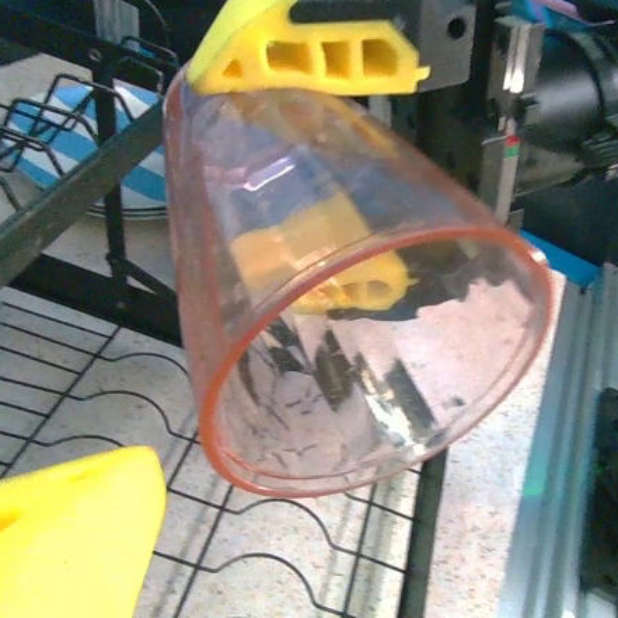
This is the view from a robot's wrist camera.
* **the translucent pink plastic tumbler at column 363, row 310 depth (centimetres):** 13.5
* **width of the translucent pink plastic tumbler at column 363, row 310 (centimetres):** 7.3
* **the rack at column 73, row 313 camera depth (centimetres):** 42.9
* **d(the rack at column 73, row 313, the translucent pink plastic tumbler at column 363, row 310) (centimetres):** 38.3
